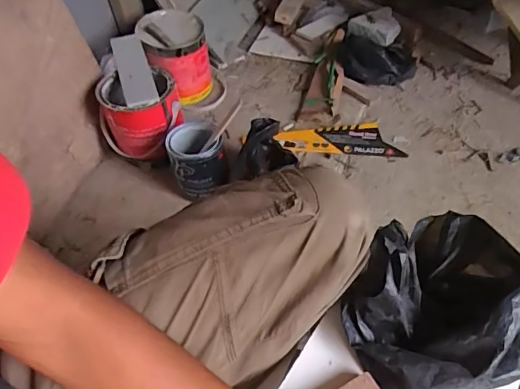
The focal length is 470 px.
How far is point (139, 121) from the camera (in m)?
0.909
